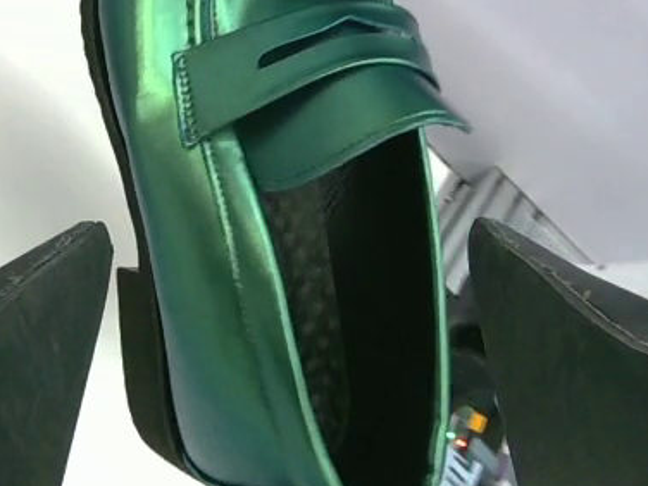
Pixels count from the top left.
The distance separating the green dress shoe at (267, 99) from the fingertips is 6.7 cm.
